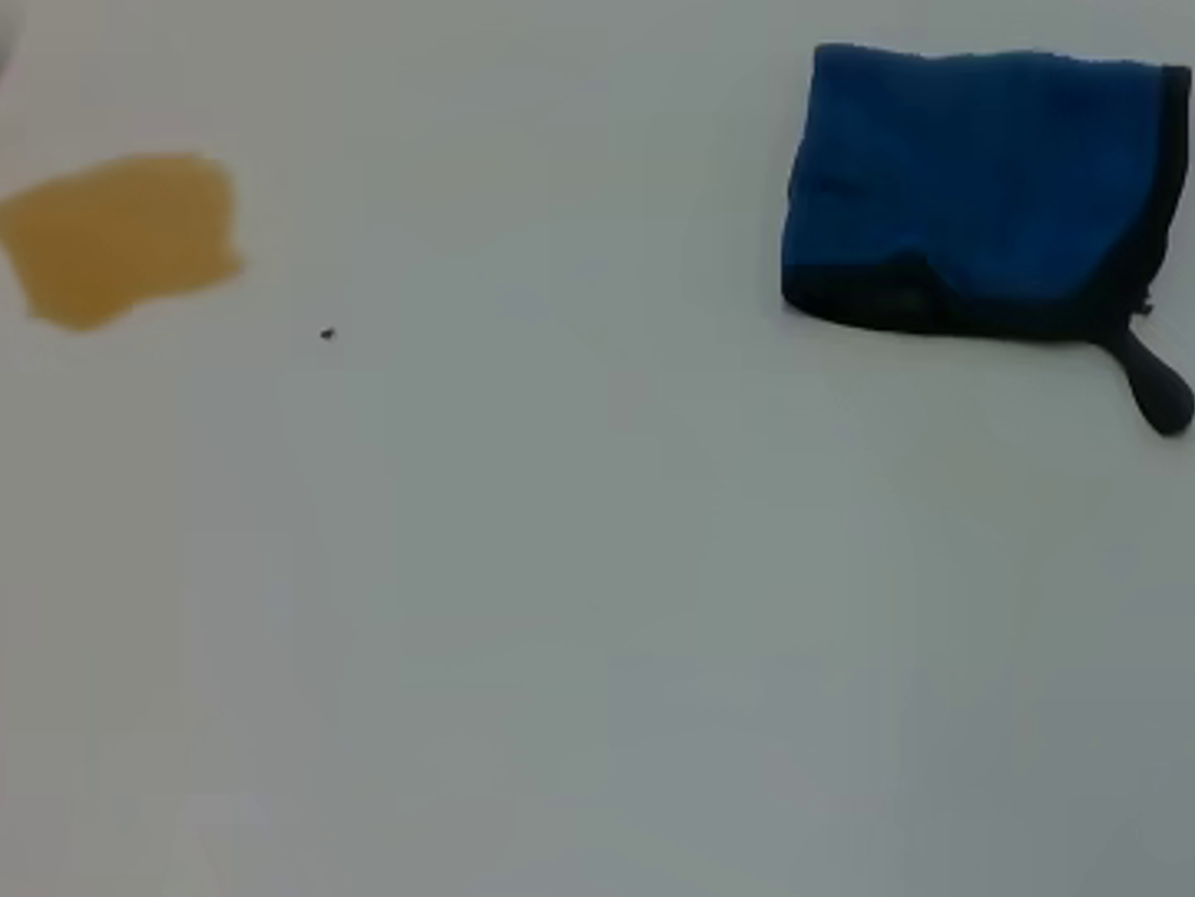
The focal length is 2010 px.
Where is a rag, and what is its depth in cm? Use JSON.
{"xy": [981, 190], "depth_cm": 60.9}
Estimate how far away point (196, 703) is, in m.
0.530
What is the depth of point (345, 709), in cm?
53.0
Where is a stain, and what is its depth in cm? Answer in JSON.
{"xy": [114, 239], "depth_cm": 61.4}
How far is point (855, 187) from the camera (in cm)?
61.1
